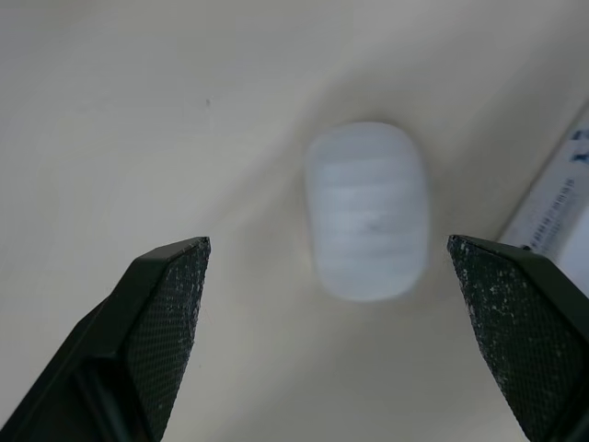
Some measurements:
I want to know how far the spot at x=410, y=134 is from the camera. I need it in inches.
4.7 inches
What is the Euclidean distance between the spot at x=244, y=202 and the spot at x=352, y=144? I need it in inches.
1.7 inches
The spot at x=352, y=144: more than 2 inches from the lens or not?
Yes
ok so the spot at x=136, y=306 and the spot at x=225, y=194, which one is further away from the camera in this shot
The spot at x=225, y=194
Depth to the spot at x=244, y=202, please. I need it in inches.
5.1 inches
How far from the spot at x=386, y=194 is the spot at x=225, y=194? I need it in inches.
2.2 inches
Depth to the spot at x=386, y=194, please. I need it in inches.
4.4 inches
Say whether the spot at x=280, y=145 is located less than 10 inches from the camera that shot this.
Yes
